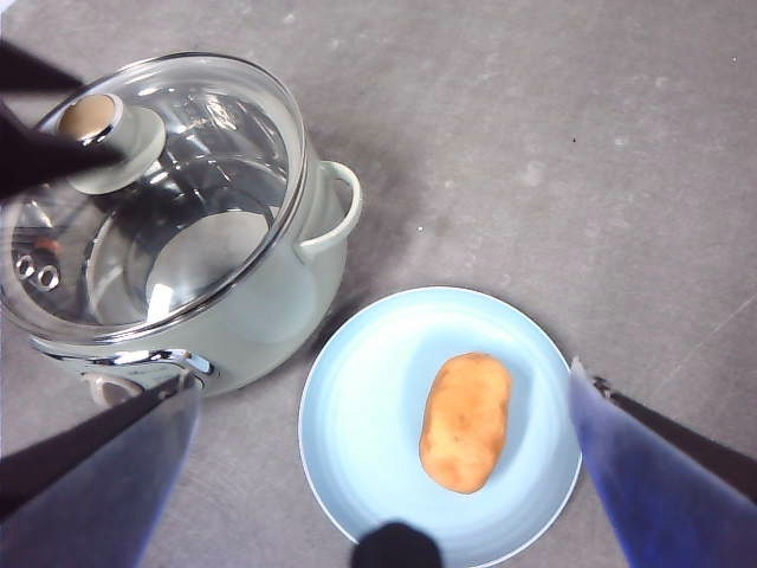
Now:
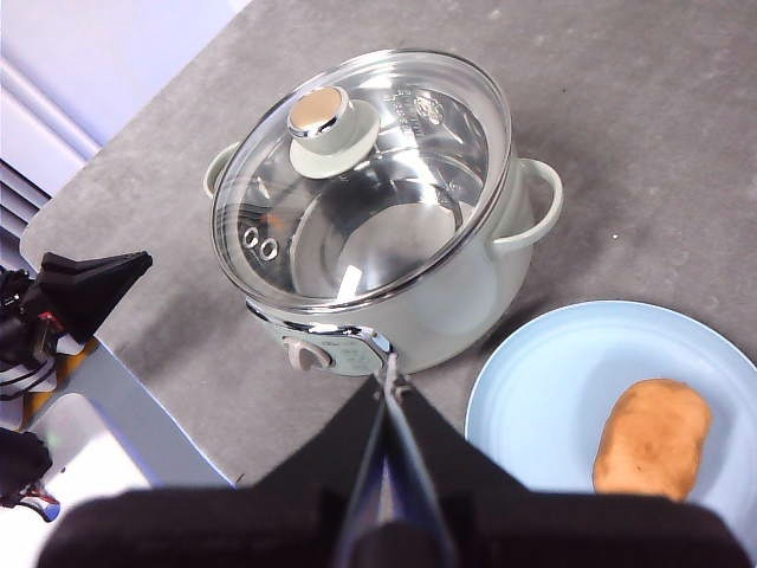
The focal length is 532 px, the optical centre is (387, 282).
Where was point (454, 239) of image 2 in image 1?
[261, 244]
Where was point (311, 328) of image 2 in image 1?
[117, 359]
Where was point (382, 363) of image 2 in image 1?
[202, 384]
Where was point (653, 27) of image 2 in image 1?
[434, 33]
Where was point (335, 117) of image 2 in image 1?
[109, 126]
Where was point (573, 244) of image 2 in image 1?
[384, 239]
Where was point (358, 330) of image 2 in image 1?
[169, 353]
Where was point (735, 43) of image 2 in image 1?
[503, 46]
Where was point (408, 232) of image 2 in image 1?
[220, 242]
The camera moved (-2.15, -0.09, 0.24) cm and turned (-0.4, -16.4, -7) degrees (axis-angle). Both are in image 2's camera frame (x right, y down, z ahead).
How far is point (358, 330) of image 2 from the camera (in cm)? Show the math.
Match in image 1: (169, 353)
Lens distortion: small
Corrected for the turn = (169, 353) rotated by (0.4, 16.4, 7) degrees = (326, 328)
Parallax in x = 326 − 358 = -32 px
Pixels from centre = 326 − 387 = -61 px
Depth = (focal length × move right − pixels from centre × move ahead) ÷ parallax = (532 × (-2.15) − (-61) × 0.24) ÷ (-32) = (-1143.8 − (-14.64)) ÷ (-32) = -1129.16 ÷ (-32) = 35.3 cm
